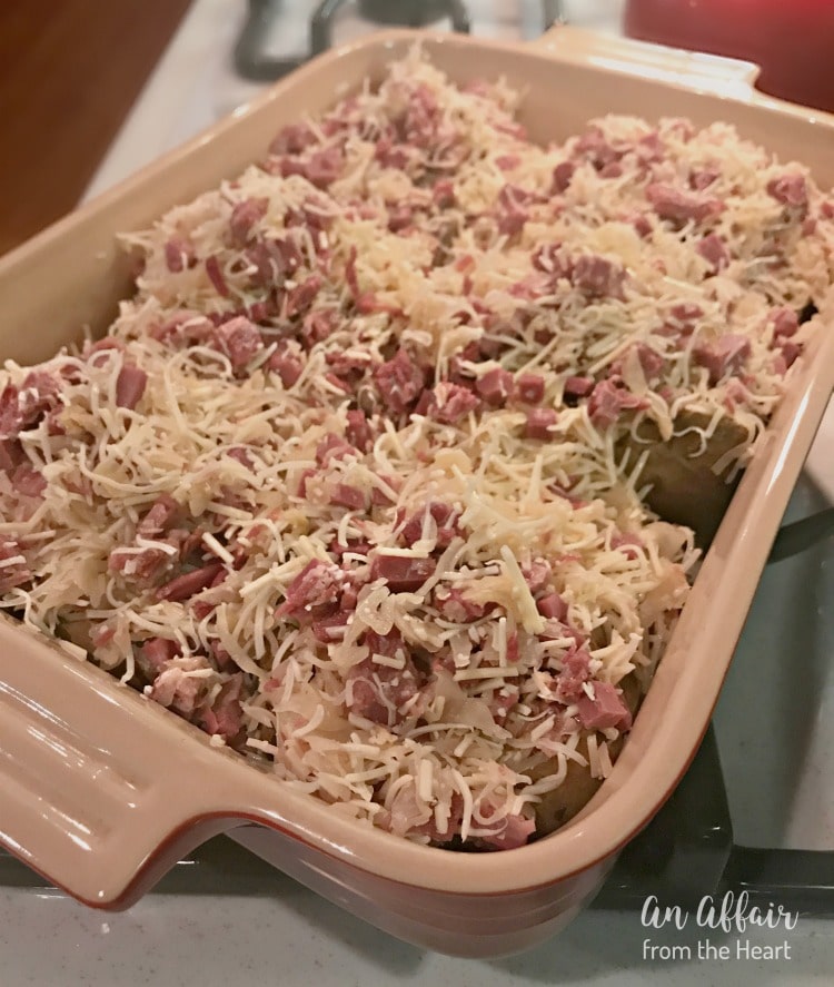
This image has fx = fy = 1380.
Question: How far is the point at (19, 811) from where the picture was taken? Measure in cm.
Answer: The point at (19, 811) sits about 30.2 cm away.

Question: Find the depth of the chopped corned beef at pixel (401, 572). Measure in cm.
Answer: Roughly 34.7 cm.

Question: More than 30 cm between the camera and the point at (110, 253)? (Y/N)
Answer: Y

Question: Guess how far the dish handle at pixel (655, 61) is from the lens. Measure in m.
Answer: 0.533 m, roughly.

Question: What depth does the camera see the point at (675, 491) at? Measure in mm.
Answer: I'd estimate 410 mm.

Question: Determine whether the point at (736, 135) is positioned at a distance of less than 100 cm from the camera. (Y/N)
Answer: Y

